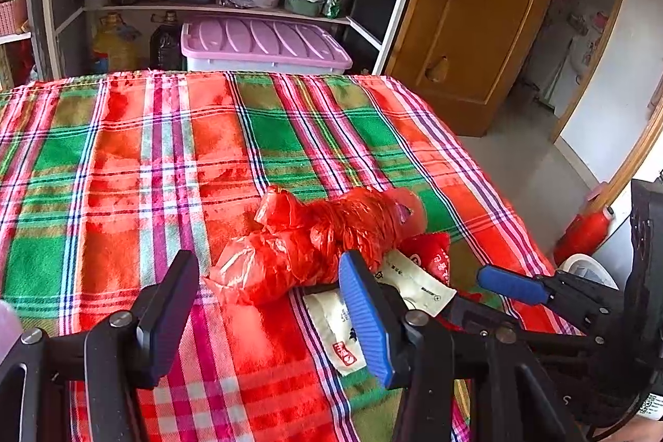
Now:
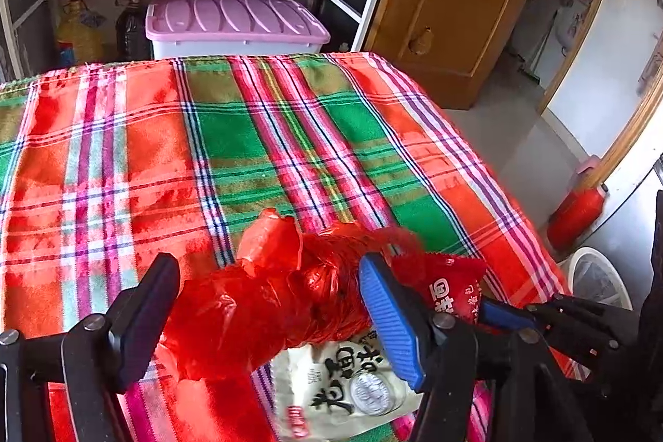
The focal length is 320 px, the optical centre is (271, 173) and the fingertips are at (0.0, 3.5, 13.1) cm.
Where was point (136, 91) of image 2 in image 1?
[197, 94]
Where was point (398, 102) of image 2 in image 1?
[409, 118]
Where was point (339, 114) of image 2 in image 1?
[360, 124]
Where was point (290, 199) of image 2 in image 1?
[322, 182]
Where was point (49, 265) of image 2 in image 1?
[128, 217]
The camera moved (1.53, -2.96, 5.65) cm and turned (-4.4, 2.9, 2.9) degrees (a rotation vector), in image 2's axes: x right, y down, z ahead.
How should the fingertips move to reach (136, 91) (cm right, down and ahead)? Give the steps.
Same point in image 1: (197, 94)
Lens distortion: too large to triangulate
Estimated depth ≈ 22.8 cm
Right of the camera ≈ -10.6 cm
Down from the camera ≈ -6.4 cm
From the fingertips = (right, down, depth) - fingertips = (-10.6, -6.4, 22.8) - (0.0, 3.5, 13.1) = (-10.6, -9.9, 9.7) cm
Would the fingertips close on that exact spot? no
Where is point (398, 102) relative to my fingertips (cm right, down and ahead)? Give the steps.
Same point in image 1: (409, 118)
Lens distortion: small
Without the rotation = (409, 118) rotated by (4.4, -2.9, -2.9) degrees = (389, 87)
Parallax in y = 87 - 102 = -15 px
Pixels from centre = 87 - 173 = -86 px
Depth = (focal length * move down - pixels from centre * move ahead) / parallax = (320 * (-2.96) - (-86) * 5.65) / (-15) = (-947.2 - (-485.9)) / (-15) = -461.3 / (-15) = 30.8 cm
Right of the camera ≈ 13.2 cm
Down from the camera ≈ -7.3 cm
From the fingertips = (right, down, depth) - fingertips = (13.2, -7.3, 30.8) - (0.0, 3.5, 13.1) = (13.2, -10.8, 17.7) cm
Would the fingertips close on that exact spot? no
